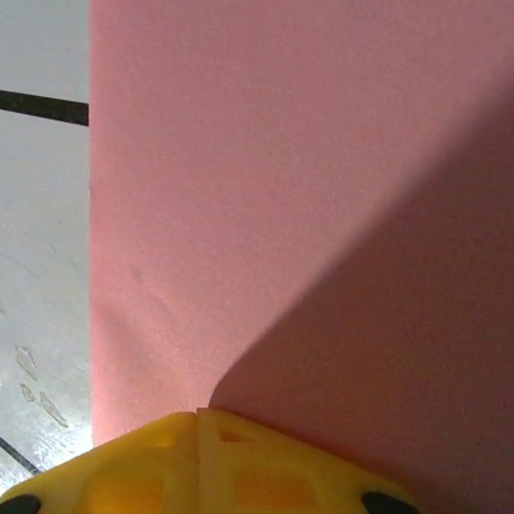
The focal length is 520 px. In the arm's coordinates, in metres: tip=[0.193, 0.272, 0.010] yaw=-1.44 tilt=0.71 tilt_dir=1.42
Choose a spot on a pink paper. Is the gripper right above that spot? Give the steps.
Pink paper: pixel (330, 153)
Spot straight below the gripper: (204, 435)
Offset right in the picture ≈ 0.022 m
Offset up in the picture ≈ 0.052 m
Picture right, in the arm's axes = (cos(yaw), sin(yaw)) = (cos(-1.44), sin(-1.44)) = (0.130, -0.991)
Picture up, in the arm's axes = (-sin(yaw), cos(yaw)) = (0.991, 0.130)
Move = offset right * picture right + offset up * picture up = 0.022 * (0.130, -0.991) + 0.052 * (0.991, 0.130) = (0.054, -0.015) m
Goal = tip + move = (0.193, 0.272) + (0.054, -0.015) = (0.247, 0.257) m
Distance to move = sqrt(0.054^2 + (-0.015)^2) = 0.056 m
Lined up (within 0.02 m)? 0.056 >= 0.02, so no
